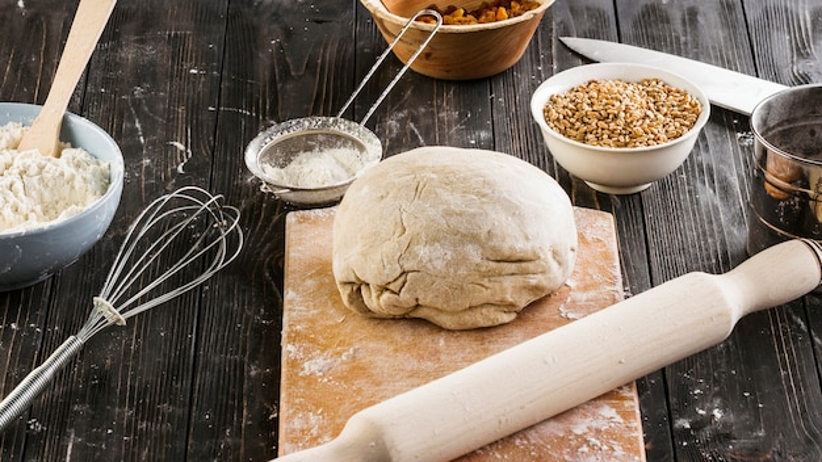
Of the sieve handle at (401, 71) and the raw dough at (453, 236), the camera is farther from the sieve handle.
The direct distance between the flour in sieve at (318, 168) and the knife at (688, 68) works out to 1 foot.
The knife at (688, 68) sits 5 feet from the camera.
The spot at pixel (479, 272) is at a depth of 4 feet.
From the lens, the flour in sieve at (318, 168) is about 5 feet away.
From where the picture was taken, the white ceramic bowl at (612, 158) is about 4 feet away.
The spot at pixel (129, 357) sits 4 feet from the camera.
